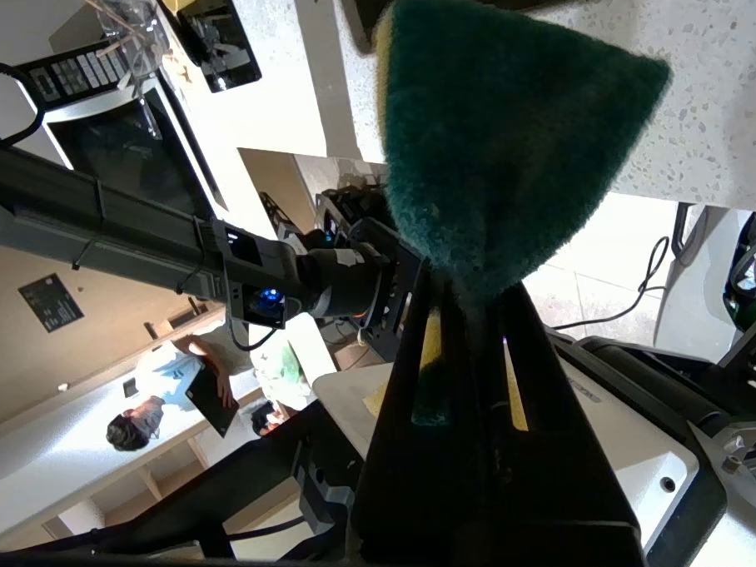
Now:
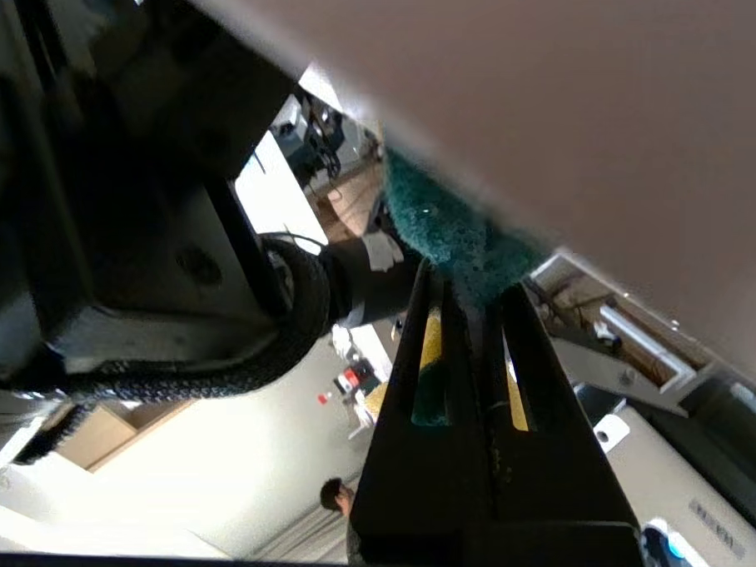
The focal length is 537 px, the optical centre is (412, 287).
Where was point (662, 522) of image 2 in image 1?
hidden
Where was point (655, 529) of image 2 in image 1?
hidden
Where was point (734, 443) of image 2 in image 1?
[608, 362]
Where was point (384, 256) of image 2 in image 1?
[349, 260]
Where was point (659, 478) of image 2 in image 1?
hidden
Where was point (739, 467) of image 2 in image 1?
[605, 366]
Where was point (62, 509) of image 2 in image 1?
out of view
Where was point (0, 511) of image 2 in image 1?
out of view
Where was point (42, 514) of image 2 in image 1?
out of view
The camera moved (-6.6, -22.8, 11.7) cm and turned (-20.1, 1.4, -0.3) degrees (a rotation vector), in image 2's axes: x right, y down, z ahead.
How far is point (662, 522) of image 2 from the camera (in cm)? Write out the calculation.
Match in image 1: hidden, so can't triangulate
Estimated depth ≈ 33.6 cm
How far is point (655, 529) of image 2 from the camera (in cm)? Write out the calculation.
Match in image 1: hidden, so can't triangulate
Estimated depth ≈ 33.6 cm
